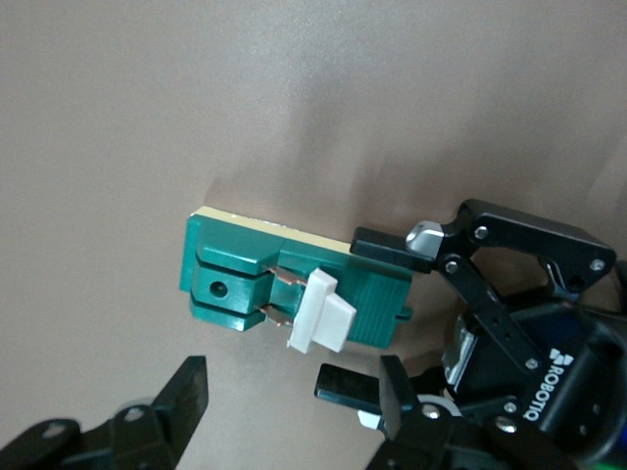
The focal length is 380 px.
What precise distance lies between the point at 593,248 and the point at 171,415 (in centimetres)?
16.0

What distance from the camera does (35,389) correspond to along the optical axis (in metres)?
0.28

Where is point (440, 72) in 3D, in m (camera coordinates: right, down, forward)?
(0.060, -0.079, 0.181)

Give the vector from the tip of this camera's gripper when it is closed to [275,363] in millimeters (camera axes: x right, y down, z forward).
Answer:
(-15, 23, 82)

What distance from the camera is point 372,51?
181 mm

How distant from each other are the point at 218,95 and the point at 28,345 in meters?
0.22

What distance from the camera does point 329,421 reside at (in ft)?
0.84

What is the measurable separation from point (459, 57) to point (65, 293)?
27.2cm

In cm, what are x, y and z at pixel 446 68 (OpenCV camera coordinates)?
(6.2, -8.1, 18.0)

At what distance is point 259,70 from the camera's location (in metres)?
0.19

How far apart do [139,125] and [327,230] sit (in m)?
0.12

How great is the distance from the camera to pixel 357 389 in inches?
7.74

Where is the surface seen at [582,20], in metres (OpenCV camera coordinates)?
(0.119, -0.097, 0.168)

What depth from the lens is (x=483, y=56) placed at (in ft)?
0.58

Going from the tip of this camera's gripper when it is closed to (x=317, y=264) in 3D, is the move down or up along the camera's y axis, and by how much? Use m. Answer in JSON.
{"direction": "up", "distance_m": 0.046}

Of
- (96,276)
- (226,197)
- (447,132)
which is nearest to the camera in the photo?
(447,132)

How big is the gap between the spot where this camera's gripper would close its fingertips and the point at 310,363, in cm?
8.2

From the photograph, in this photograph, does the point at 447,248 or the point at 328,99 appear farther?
the point at 328,99

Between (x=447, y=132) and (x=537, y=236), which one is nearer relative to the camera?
(x=537, y=236)

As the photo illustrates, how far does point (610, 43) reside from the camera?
0.17 metres

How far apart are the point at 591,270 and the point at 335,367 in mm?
128

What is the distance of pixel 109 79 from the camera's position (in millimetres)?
200

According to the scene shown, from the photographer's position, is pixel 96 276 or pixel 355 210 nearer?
pixel 355 210

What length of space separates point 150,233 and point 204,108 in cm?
8.2

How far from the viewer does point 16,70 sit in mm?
204

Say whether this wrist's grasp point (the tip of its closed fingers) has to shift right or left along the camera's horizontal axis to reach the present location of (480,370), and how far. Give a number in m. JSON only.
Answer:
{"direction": "right", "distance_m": 0.084}

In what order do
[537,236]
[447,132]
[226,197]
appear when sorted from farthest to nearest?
[226,197]
[447,132]
[537,236]
